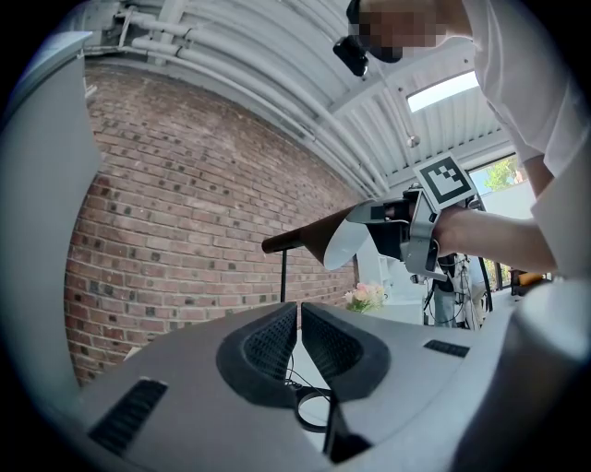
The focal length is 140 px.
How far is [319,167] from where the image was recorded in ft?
5.207

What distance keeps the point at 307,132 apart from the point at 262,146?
60.1 centimetres

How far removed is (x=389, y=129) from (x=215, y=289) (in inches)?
103.52

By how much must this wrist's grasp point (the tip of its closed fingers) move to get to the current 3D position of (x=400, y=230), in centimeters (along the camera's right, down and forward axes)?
(15.1, -6.0, 7.7)

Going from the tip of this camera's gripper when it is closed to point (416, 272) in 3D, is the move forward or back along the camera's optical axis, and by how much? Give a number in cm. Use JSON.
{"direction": "forward", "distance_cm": 3.6}

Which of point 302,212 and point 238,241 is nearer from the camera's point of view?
point 238,241

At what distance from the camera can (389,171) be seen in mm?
2304

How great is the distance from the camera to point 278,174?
3.501ft

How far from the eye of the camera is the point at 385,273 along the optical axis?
1.372 m

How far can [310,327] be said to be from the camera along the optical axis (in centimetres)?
9.0

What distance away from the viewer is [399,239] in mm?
193

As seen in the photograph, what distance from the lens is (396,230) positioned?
7.55 inches

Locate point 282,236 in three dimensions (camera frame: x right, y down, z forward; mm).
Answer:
(-39, 5, 362)

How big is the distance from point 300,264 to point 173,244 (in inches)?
30.52

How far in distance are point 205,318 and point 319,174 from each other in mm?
1641

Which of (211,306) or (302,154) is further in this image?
(302,154)

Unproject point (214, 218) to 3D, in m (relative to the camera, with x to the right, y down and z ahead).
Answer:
(-0.431, -0.082, 0.664)

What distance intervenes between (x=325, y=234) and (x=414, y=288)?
7.873 ft

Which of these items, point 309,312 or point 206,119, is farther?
point 206,119

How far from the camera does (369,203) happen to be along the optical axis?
196 millimetres

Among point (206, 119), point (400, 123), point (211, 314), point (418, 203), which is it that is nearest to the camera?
point (418, 203)

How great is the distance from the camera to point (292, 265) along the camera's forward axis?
3.069ft

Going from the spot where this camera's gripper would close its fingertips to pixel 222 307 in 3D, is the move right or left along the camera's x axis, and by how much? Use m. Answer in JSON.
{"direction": "left", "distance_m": 0.372}

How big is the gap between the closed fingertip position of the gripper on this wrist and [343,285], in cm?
133.5

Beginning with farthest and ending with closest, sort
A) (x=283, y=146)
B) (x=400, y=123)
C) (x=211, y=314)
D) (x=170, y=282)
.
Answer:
(x=400, y=123)
(x=283, y=146)
(x=211, y=314)
(x=170, y=282)

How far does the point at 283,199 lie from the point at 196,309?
2.905 feet

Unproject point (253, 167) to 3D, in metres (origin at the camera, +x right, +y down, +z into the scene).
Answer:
(-0.311, -0.480, 0.913)
